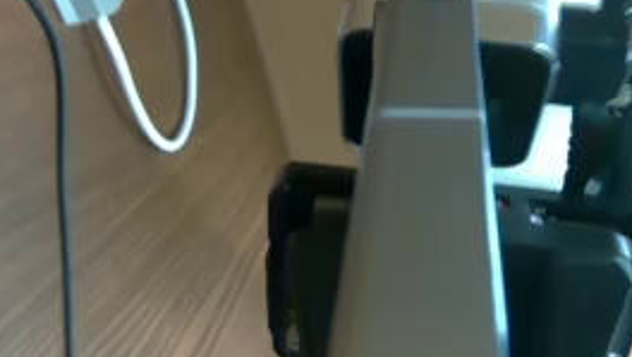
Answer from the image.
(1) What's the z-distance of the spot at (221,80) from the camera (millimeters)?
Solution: 770
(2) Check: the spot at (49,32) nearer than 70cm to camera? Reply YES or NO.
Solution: YES
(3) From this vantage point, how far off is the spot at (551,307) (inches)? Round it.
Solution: 6
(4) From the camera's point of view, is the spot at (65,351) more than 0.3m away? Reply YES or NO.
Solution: YES
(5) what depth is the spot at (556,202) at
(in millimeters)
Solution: 197
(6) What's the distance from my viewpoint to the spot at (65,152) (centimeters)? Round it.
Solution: 47
